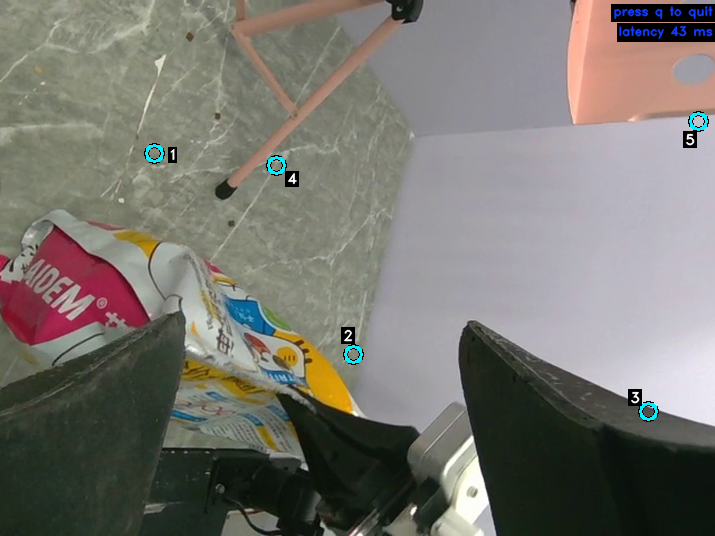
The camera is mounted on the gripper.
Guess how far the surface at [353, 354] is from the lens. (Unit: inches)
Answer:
37.2 inches.
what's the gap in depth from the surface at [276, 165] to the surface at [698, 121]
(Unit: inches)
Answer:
5.8 inches.
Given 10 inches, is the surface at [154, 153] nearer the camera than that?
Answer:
No.
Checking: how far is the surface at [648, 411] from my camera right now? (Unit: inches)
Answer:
3.3 inches.
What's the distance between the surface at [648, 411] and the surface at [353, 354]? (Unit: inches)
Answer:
34.4 inches.
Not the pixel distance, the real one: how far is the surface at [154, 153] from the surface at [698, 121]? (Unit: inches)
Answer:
35.3 inches.
